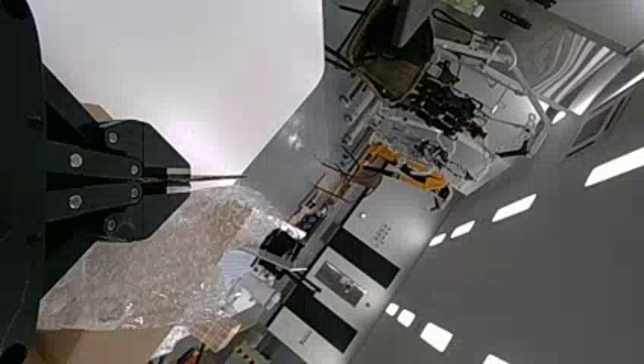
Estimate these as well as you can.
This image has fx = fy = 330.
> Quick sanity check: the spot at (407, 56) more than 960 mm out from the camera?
Yes.
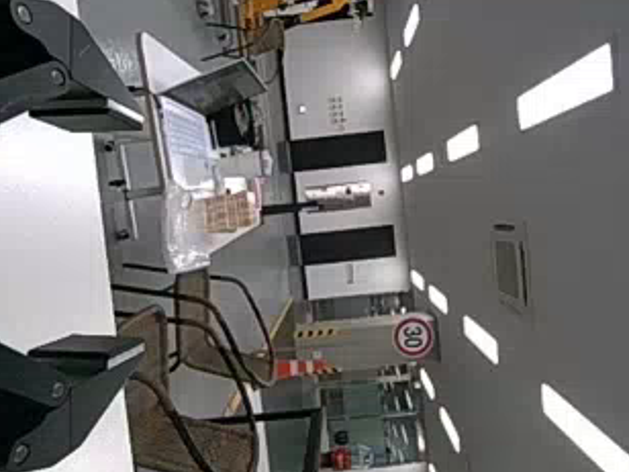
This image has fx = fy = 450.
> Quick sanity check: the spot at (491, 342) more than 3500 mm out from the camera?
Yes.
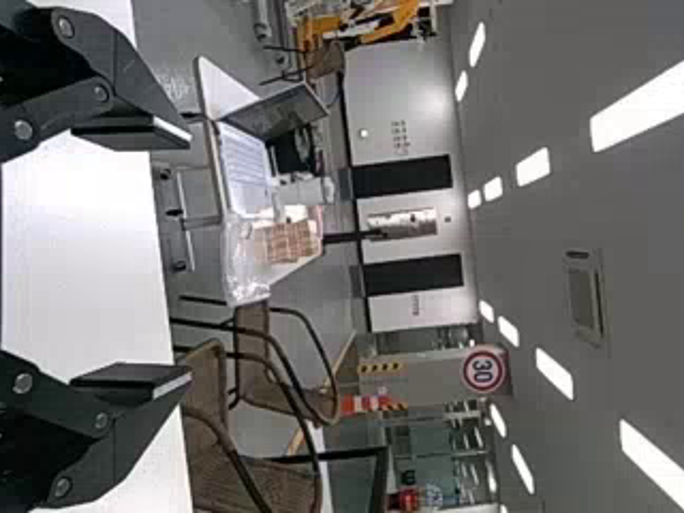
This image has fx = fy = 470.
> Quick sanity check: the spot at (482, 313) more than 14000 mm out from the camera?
No.
